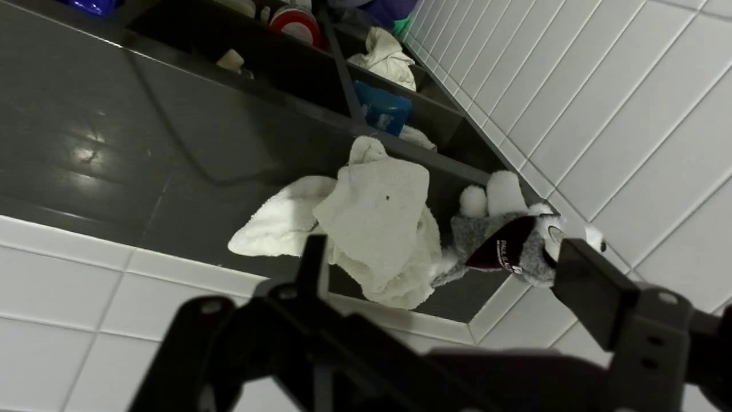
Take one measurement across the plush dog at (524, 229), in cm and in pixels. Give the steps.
Real size ≈ 14.3 cm
Edge pixels: (452, 229), (596, 229)
Size in pixels = 596 - 452 = 144 px
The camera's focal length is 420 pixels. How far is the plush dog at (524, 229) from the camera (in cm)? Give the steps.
Distance from the camera = focal length * real size / size in pixels = 420 * 14.3 / 144 = 41.7 cm
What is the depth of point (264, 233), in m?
0.421
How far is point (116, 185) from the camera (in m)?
0.400
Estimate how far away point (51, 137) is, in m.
0.365
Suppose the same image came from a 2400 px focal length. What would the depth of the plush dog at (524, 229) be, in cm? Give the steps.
Distance from the camera = focal length * real size / size in pixels = 2400 * 14.3 / 144 = 238.3 cm
